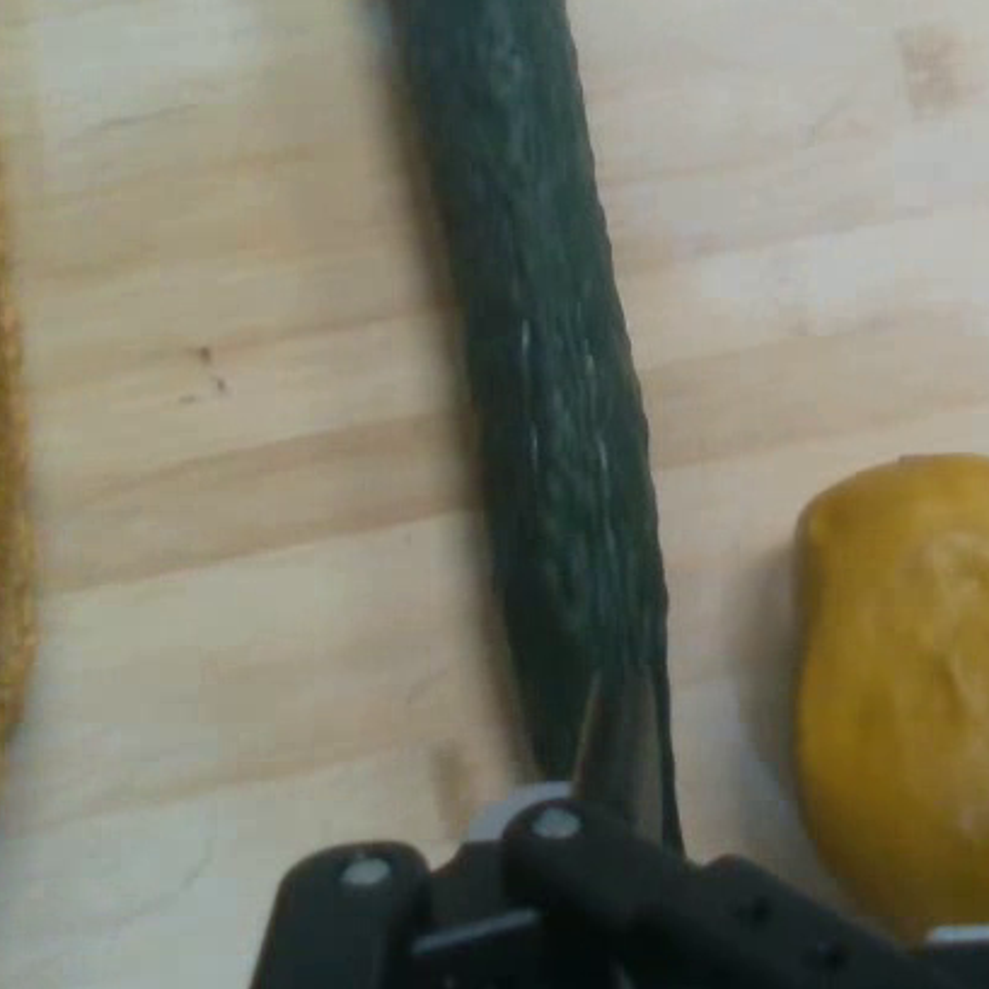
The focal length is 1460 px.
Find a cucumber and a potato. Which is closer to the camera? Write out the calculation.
Cucumber: pixel (521, 284), depth ≈ 30.1 cm
Potato: pixel (944, 685), depth ≈ 26.6 cm
Compare the depths: 26.6 < 30.1
Closer to the camera: potato
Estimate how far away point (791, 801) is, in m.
0.30
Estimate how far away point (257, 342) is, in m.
0.33
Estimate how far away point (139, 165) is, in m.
0.34
